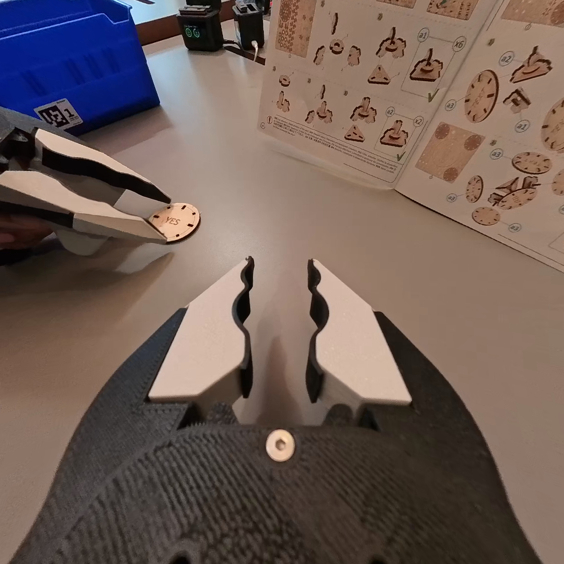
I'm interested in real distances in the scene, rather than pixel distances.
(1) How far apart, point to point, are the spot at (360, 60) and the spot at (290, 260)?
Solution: Estimated: 7 inches.
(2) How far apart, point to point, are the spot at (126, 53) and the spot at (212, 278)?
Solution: Estimated: 14 inches.
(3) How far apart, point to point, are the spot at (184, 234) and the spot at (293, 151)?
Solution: Estimated: 7 inches.
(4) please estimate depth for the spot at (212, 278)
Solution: The spot at (212, 278) sits about 8 inches away.
